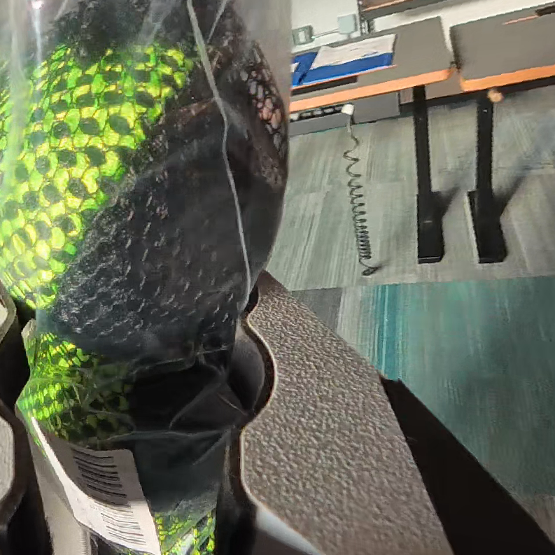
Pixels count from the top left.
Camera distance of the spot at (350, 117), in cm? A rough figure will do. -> About 220 cm.
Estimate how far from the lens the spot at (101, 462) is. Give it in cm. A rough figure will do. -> Estimated at 12 cm.
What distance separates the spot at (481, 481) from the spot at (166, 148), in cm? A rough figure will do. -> Around 6 cm.
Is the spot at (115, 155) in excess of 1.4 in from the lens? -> Yep.
